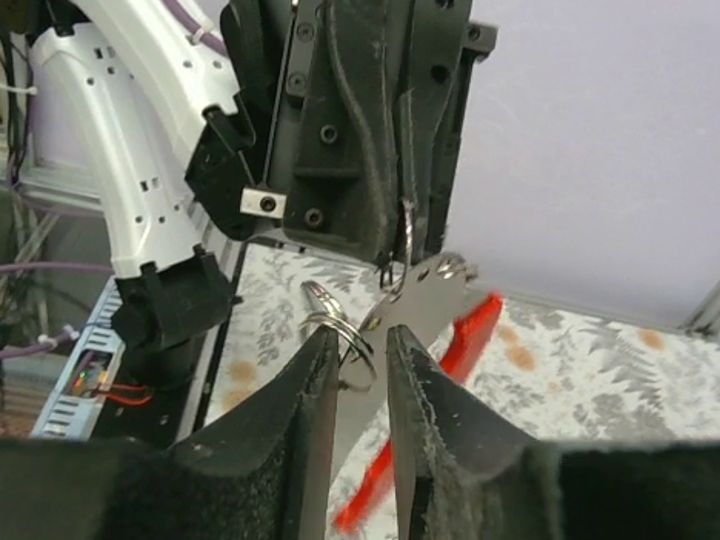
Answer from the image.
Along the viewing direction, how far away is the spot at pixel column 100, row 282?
26.3 inches
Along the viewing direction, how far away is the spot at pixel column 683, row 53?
27.0 inches
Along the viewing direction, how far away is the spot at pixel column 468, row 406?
3.7 inches
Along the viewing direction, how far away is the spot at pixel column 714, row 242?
33.6 inches
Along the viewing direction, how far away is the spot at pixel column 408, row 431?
3.3 inches
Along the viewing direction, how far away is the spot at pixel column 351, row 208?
7.6 inches
